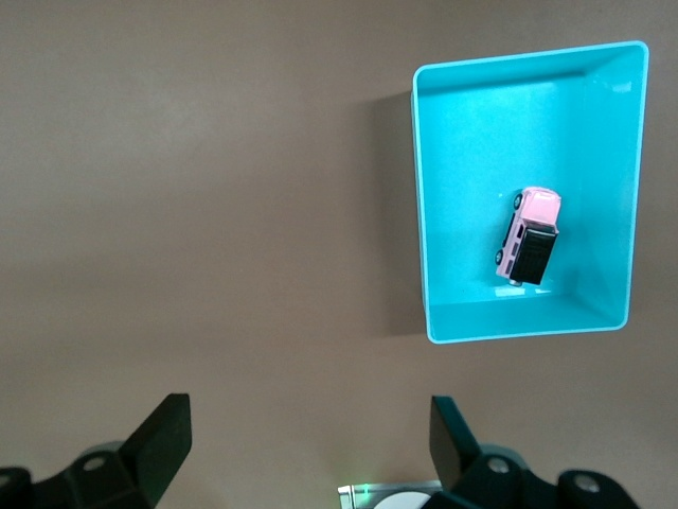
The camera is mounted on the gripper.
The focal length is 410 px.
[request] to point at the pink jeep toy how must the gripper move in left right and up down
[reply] right by 23.2 cm / up by 2.3 cm
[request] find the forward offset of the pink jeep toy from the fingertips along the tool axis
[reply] 32.8 cm
